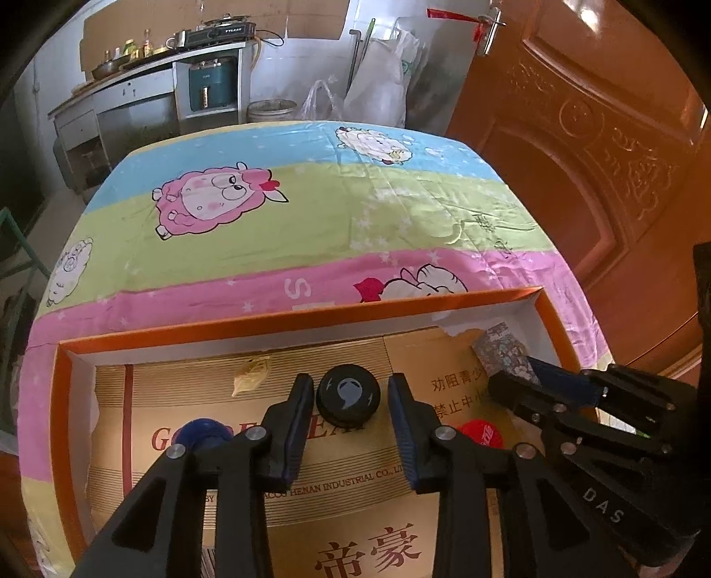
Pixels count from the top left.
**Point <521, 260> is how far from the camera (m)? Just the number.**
0.219

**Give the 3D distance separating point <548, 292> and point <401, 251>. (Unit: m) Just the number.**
0.149

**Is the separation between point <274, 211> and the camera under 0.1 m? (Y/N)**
N

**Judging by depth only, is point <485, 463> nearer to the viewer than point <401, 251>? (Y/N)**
Y

